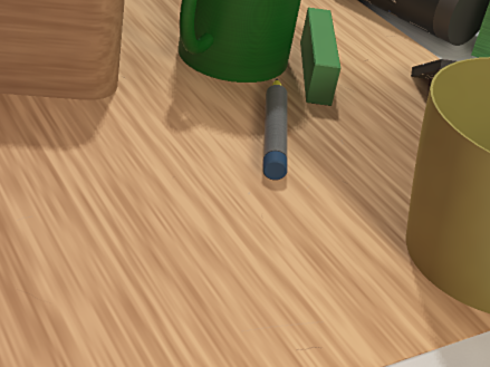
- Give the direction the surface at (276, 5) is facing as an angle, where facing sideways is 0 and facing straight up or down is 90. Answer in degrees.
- approx. 0 degrees
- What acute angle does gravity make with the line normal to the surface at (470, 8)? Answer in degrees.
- approx. 90 degrees
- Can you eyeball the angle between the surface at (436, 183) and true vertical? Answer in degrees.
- approx. 7 degrees
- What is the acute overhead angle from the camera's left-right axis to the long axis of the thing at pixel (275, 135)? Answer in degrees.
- approx. 88 degrees
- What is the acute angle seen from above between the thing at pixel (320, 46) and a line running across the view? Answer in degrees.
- approx. 89 degrees
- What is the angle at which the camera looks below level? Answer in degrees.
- approx. 35 degrees
